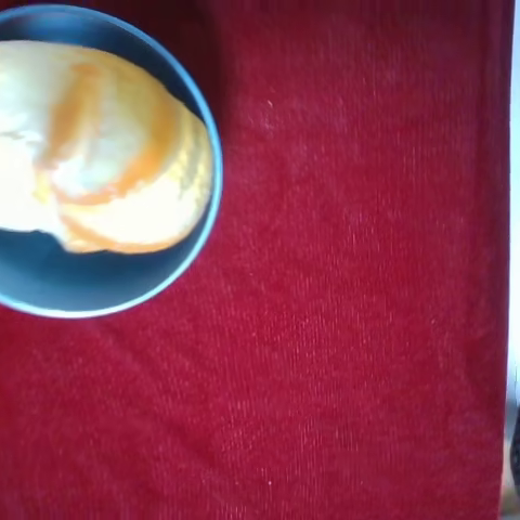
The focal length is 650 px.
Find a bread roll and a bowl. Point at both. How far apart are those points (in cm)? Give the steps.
Bread roll: at (59, 140), depth ≈ 21.3 cm
Bowl: at (22, 271), depth ≈ 26.7 cm
Gap across the image ≈ 5.2 cm
Depth gap = 26.7 - 21.3 = 5.4 cm
Distance = √(gap across the image² + depth gap²) = √(5.2² + 5.4²) = 7.5 cm
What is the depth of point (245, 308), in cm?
32.5
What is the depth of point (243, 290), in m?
0.32
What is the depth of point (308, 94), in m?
0.30
